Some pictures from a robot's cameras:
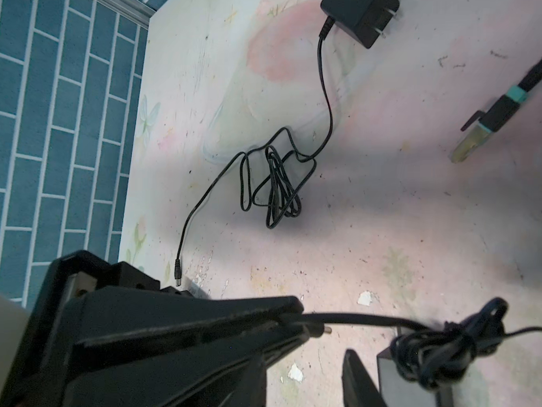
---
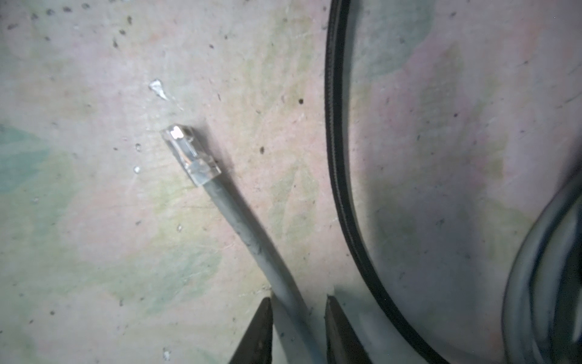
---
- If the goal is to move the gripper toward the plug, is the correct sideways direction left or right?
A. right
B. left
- B
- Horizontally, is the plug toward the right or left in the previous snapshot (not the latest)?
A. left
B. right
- B
